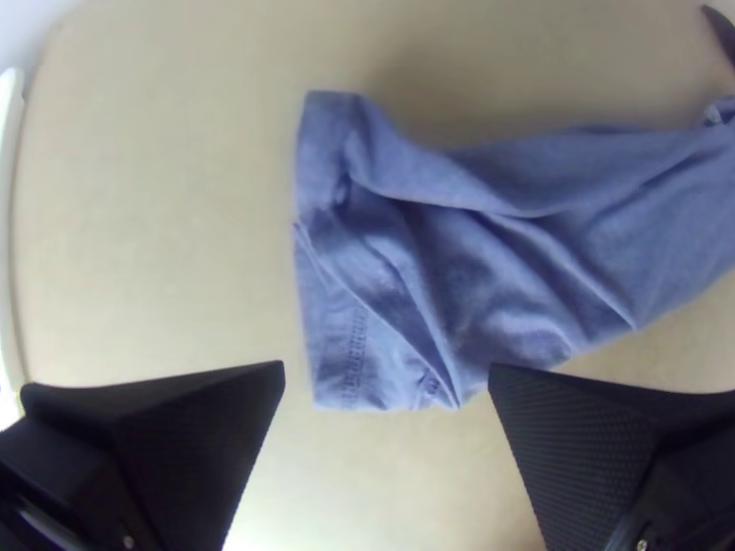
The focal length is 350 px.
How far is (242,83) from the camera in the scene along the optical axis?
0.629ft

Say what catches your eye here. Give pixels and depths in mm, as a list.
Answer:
- shirt [553, 265]: 172 mm

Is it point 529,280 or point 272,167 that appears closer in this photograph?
point 529,280

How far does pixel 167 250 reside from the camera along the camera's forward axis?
0.595 feet

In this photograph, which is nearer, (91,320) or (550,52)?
(91,320)

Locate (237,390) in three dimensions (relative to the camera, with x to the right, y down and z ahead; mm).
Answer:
(-32, 28, 79)

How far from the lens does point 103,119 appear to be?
0.606 ft

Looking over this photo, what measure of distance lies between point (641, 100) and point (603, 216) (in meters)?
0.156

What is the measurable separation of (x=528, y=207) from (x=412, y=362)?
100mm

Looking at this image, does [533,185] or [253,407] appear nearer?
[253,407]

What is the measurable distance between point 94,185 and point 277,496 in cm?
23.3

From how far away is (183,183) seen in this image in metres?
0.185

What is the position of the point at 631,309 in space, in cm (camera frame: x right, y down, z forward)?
(16.8, 2.1, 17.8)

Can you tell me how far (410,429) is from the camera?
181 mm

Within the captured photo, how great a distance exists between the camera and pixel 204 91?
190mm

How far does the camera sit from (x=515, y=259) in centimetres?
16.8

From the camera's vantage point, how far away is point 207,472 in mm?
64

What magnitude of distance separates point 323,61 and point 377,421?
22.1 centimetres
